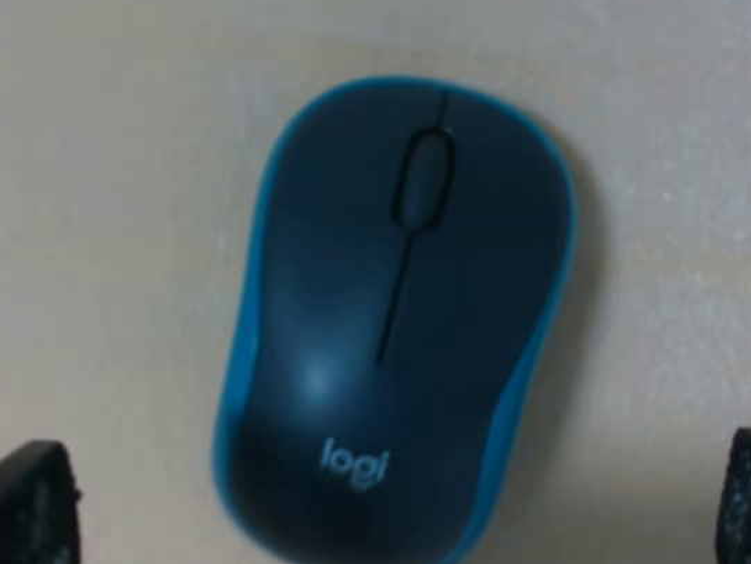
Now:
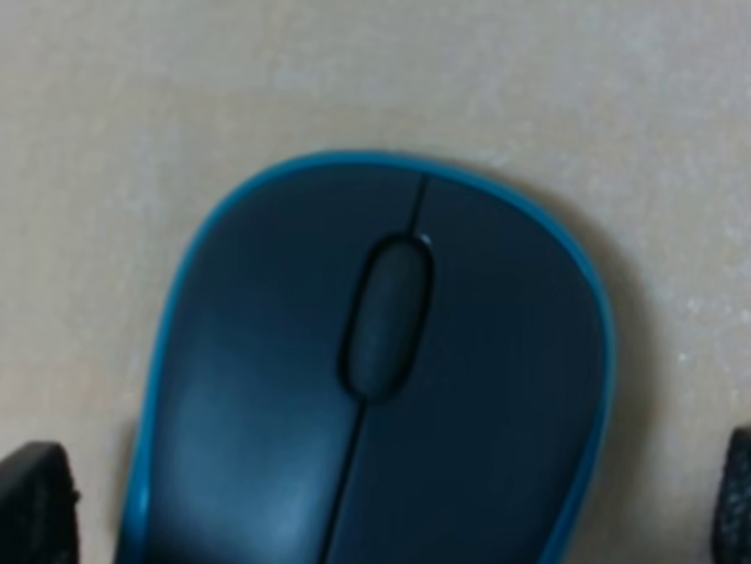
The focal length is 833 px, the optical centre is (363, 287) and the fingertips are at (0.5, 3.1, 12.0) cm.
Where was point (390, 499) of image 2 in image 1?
[427, 301]
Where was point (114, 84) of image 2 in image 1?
[210, 32]
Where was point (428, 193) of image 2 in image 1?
[449, 100]
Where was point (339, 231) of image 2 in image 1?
[389, 124]
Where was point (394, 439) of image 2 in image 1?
[429, 261]
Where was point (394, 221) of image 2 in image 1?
[427, 118]
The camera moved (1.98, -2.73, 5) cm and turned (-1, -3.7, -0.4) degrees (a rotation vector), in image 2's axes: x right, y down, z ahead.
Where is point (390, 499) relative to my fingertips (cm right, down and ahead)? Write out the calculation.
Match in image 1: (427, 301)
Lens distortion: small
Corrected for the turn = (427, 301) rotated by (1, 3.7, 0.4) degrees = (481, 287)
Disparity in y = 287 − 499 = -212 px
Pixels from centre = 287 − 287 = 0 px
Depth = (focal length × move down − pixels from centre × move ahead) ÷ disparity = (833 × (-2.73) − 0 × 5) ÷ (-212) = (-2274.09 − 0) ÷ (-212) = -2274.09 ÷ (-212) = 10.7 cm
Right of the camera = (x − centre x) × depth ÷ focal length = (390 − 363) × 10.7 ÷ 833 = 0.3 cm
Down from the camera = (y − centre y) × depth ÷ focal length = (499 − 287) × 10.7 ÷ 833 = 2.7 cm
From the fingertips = (right, down, depth) − fingertips = (0.3, 2.7, 10.7) − (0.5, 3.1, 12.0) = (-0.2, -0.4, -1.3) cm
Would the fingertips close on that exact spot? yes
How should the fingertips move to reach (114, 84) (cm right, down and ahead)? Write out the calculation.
Match in image 1: (210, 32)
Lens distortion: small
Corrected for the turn = (210, 32) rotated by (1, 3.7, 0.4) degrees = (266, 18)
Disparity in x = 266 − 114 = 152 px
Pixels from centre = 266 − 363 = -97 px
Depth = (focal length × move right − pixels from centre × move ahead) ÷ disparity = (833 × 1.98 − (-97) × 5) ÷ 152 = (1649.34 − (-485)) ÷ 152 = 2134.34 ÷ 152 = 14.0 cm
Right of the camera = (x − centre x) × depth ÷ focal length = (114 − 363) × 14.0 ÷ 833 = -4.2 cm
Down from the camera = (y − centre y) × depth ÷ focal length = (84 − 287) × 14.0 ÷ 833 = -3.4 cm
From the fingertips = (right, down, depth) − fingertips = (-4.2, -3.4, 14.0) − (0.5, 3.1, 12.0) = (-4.7, -6.5, 2.0) cm
Would the fingertips close on that exact spot? no
